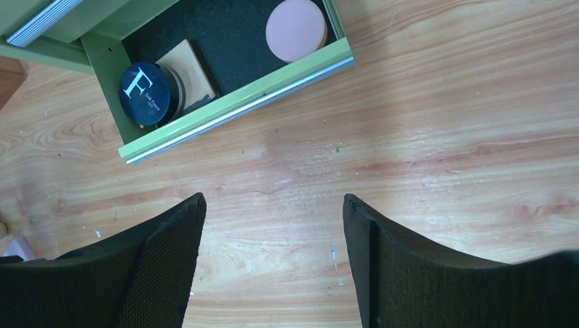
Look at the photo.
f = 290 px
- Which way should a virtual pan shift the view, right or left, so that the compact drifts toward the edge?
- right
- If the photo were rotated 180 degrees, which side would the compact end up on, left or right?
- right
